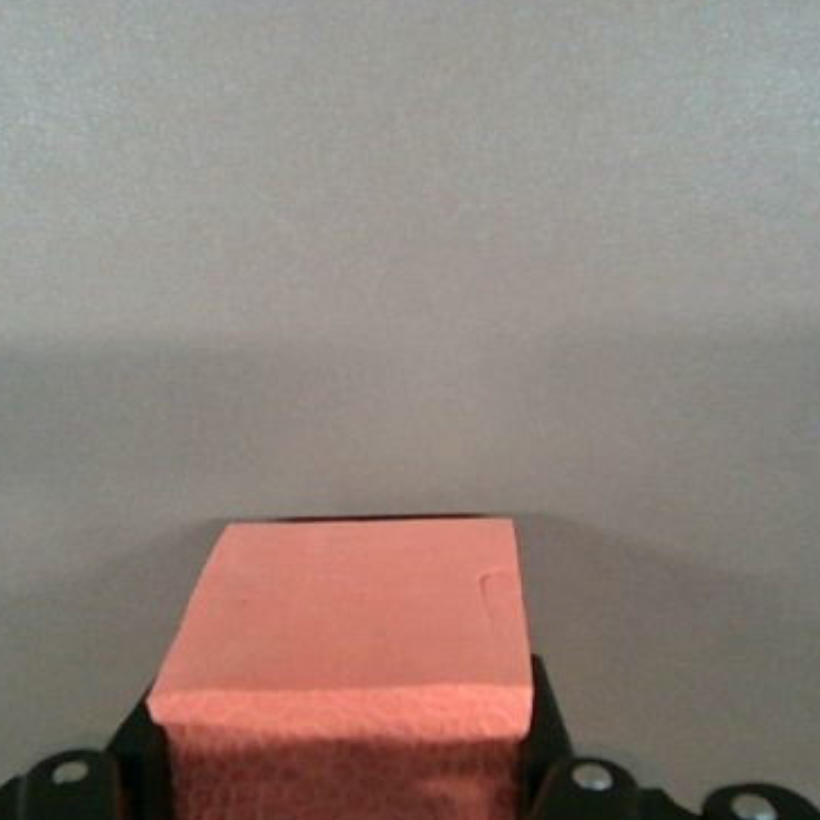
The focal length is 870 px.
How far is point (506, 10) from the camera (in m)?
0.172
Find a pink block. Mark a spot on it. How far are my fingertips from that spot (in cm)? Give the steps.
Where the fingertips would meet: pixel (356, 723), depth: about 16.4 cm
Pink block: pixel (342, 697), depth: about 12.8 cm
Ahead = object depth - fingertip depth = 12.8 - 16.4 = -3.6 cm
Right of the fingertips: about 0.0 cm
Down from the fingertips: about -1.7 cm
Distance = sqrt(ahead^2 + right^2 + down^2) = sqrt((-3.6)^2 + 0.0^2 + (-1.7)^2) = 4.0 cm
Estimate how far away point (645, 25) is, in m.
0.171
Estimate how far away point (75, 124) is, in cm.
18.2
